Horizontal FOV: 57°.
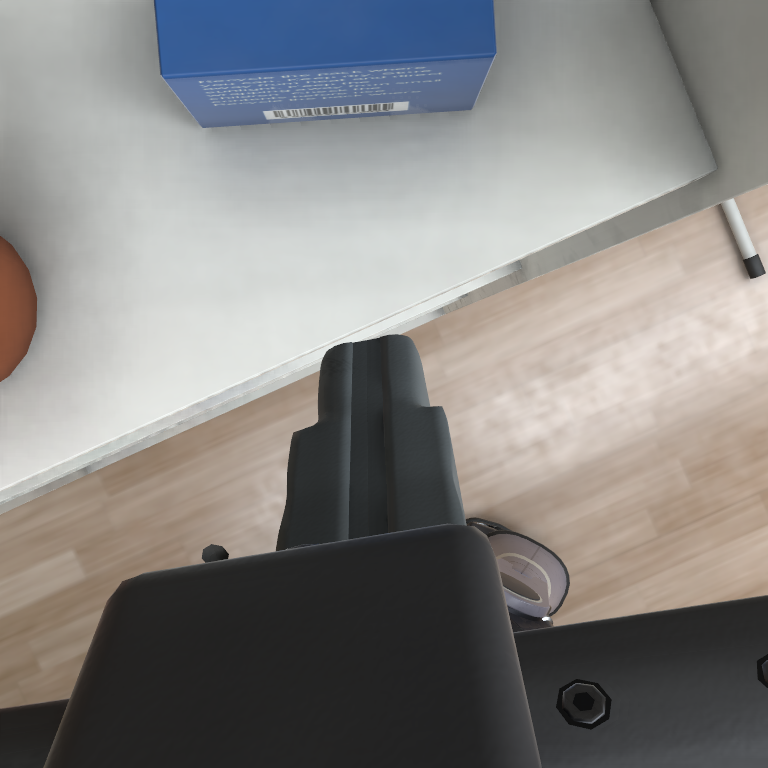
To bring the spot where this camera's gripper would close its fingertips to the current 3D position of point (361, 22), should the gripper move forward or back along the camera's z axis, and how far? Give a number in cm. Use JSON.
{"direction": "forward", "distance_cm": 5.1}

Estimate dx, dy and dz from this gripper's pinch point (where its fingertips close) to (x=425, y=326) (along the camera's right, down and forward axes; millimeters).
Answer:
(81, -113, 1215)

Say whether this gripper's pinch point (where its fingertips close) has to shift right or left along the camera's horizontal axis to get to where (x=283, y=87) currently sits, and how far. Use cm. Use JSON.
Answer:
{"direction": "left", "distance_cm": 3.1}

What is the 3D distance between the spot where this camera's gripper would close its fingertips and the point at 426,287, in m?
0.113

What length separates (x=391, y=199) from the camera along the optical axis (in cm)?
26.2

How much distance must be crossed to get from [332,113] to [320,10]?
45 mm

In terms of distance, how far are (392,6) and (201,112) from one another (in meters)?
0.074

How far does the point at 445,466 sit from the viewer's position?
0.363 ft

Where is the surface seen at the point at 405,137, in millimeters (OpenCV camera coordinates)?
(8, -90, 261)

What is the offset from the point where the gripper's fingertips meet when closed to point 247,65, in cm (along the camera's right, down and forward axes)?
(-3.9, -9.6, 5.1)

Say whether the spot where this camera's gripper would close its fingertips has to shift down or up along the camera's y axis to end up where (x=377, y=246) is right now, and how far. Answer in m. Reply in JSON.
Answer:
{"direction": "up", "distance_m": 0.053}

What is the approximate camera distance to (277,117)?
0.252m

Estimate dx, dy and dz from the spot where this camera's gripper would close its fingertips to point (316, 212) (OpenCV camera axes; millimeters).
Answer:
(-24, -65, 103)

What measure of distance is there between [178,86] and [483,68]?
0.307 ft

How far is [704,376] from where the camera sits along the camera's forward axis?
54.65 inches

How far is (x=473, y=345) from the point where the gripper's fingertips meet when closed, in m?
1.234

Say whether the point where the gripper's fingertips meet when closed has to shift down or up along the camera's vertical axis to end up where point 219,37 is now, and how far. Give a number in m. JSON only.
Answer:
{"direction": "up", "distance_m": 0.104}

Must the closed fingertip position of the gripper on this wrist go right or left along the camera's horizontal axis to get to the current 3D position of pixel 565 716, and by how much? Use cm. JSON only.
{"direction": "right", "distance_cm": 1.7}

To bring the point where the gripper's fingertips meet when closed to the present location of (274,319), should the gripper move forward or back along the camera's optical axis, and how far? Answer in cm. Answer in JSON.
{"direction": "forward", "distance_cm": 10.5}

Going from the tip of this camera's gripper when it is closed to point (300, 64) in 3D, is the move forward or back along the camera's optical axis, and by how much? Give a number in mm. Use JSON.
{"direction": "forward", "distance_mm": 51}
